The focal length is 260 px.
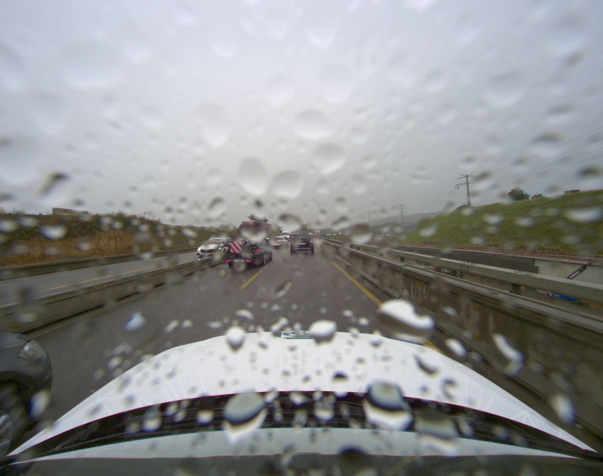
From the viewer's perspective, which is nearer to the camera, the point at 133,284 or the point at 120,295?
the point at 120,295

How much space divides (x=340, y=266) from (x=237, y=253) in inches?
182

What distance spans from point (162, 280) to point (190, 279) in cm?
213

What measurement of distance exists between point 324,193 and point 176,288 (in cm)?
2437

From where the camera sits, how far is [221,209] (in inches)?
427

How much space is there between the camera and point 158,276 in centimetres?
811

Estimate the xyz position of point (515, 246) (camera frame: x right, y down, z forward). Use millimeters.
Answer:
(43713, 1701, 55482)

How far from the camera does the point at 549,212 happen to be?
197 feet

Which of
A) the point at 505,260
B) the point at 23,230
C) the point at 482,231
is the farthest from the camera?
the point at 482,231

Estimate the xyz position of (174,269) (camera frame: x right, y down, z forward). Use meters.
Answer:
(-4.55, 1.12, 9.16)

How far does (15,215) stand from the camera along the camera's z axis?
66.1 feet

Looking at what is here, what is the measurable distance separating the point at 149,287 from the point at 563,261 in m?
55.6

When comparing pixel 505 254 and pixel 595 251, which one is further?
pixel 505 254

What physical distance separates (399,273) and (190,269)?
8.15 meters

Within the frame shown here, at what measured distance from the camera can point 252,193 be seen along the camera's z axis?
11.0m

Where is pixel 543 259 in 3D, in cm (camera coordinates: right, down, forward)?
(3996, 345, 4500)

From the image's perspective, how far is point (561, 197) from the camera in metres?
67.2

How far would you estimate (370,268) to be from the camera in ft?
26.8

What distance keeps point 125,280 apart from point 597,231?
6303 centimetres

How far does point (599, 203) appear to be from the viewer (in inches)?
1941

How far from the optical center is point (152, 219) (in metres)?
34.1

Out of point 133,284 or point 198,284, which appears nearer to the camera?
point 133,284

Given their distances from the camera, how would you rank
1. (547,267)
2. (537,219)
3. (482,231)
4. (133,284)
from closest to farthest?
(133,284), (547,267), (537,219), (482,231)
